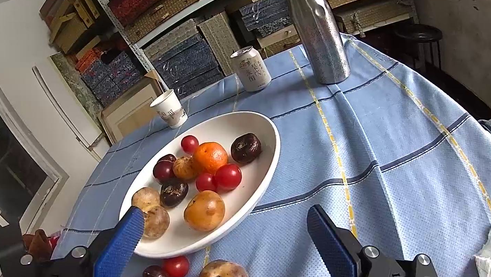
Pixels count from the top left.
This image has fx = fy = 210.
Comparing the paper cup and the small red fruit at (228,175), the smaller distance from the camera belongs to the small red fruit.
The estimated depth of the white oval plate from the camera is 22 centimetres.
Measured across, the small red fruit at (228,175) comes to 3 centimetres.
